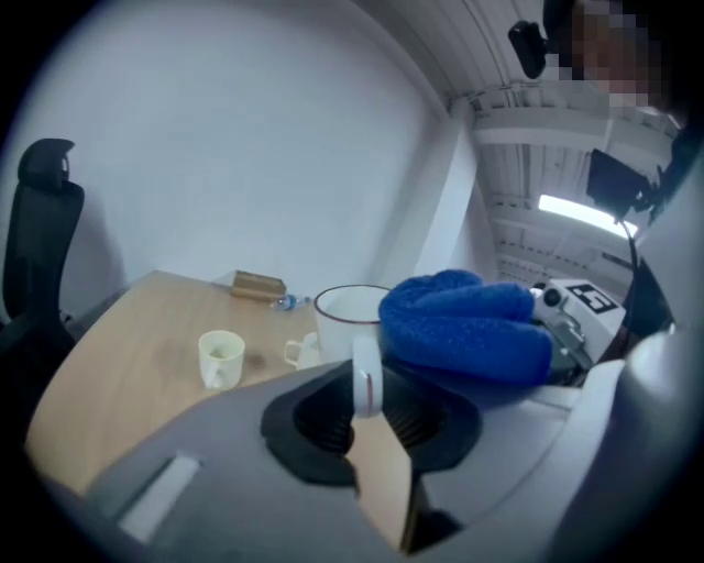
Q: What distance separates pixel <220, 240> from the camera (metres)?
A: 0.611 m
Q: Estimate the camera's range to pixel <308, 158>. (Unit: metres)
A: 0.703 m
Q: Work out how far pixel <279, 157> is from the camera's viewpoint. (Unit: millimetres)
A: 631 mm
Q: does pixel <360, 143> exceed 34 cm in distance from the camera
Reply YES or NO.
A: YES
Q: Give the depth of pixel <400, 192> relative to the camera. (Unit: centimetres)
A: 111.9 cm
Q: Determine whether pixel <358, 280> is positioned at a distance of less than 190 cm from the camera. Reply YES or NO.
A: YES
